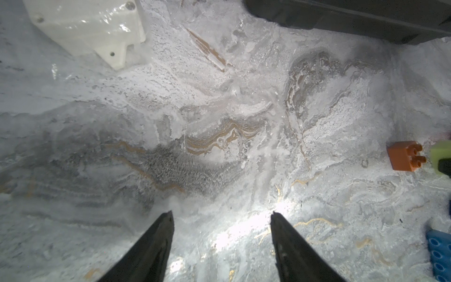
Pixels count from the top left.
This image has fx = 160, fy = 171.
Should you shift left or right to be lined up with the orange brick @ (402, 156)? right
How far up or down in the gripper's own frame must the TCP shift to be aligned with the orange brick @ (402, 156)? down 3.5 cm
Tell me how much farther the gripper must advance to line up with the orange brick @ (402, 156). 11.6 cm
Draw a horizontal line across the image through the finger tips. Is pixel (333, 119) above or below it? above
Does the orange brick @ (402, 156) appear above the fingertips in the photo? yes
